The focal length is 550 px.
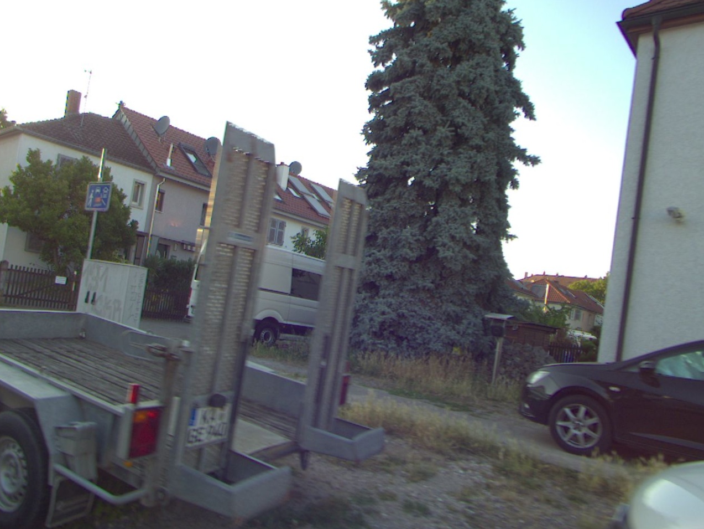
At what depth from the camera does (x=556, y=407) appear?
6139mm

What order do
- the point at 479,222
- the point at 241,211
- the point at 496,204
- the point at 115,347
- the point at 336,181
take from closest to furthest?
the point at 241,211 < the point at 336,181 < the point at 115,347 < the point at 479,222 < the point at 496,204

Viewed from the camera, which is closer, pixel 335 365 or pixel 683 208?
pixel 335 365

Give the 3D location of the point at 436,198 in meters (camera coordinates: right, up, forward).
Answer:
(1.73, 1.32, 11.53)

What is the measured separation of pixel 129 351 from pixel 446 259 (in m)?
6.77

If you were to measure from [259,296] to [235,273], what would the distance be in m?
0.20

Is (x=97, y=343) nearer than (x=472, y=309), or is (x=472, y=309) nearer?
(x=97, y=343)

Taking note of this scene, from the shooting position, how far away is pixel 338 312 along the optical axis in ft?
12.9

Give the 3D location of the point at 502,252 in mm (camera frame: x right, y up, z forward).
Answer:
(3201, 228, 11950)

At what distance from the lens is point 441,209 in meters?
11.1

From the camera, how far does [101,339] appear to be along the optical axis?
537cm

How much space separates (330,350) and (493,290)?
8326 mm

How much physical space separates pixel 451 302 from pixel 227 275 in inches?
345

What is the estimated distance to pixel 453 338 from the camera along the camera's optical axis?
33.7 feet

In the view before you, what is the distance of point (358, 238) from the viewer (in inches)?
160

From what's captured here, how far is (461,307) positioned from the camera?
438 inches

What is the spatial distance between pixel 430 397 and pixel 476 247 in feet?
12.3

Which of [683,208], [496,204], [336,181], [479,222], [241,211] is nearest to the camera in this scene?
[241,211]

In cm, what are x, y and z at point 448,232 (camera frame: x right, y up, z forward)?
(185, 58, 1072)

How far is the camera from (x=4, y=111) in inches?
1964

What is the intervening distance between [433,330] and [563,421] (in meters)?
4.56

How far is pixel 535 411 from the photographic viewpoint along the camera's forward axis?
6248 millimetres
